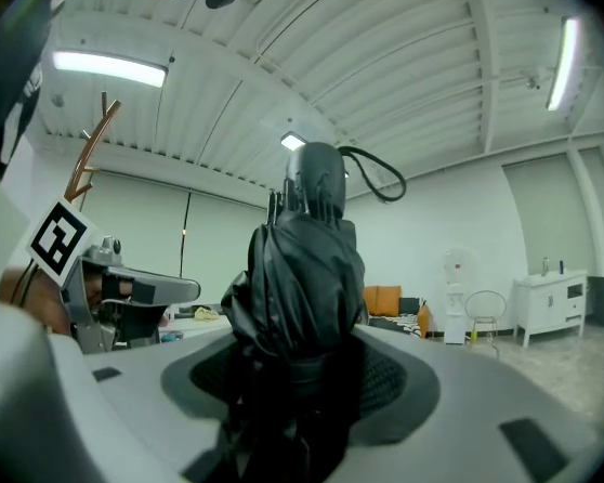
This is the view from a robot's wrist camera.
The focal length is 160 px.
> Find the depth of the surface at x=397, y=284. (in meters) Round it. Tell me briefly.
About 2.6 m from the camera.
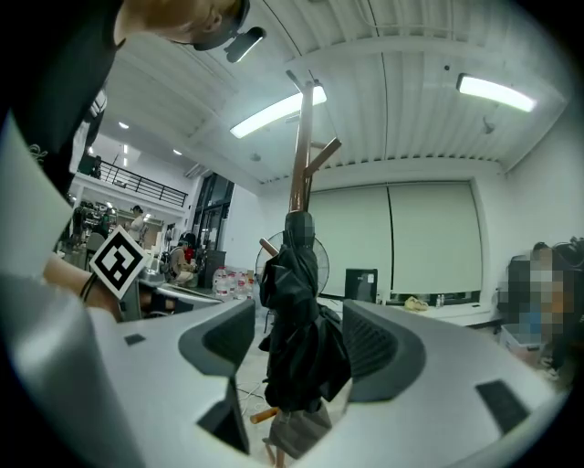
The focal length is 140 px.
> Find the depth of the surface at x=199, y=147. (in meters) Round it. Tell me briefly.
About 1.9 m from the camera.
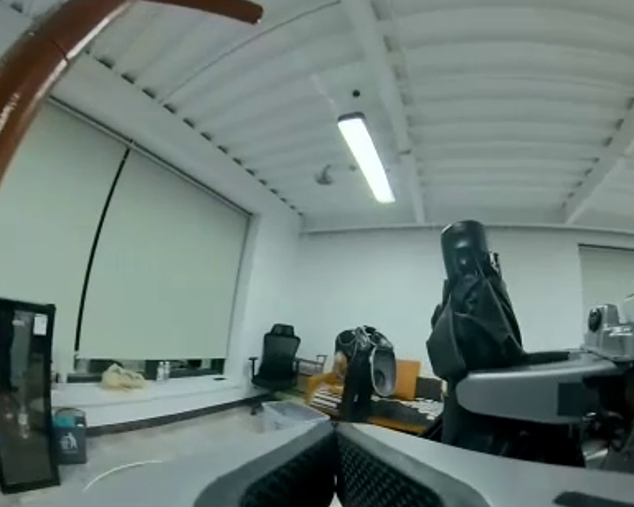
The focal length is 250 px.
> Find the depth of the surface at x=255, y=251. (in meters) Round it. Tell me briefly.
About 3.2 m from the camera.
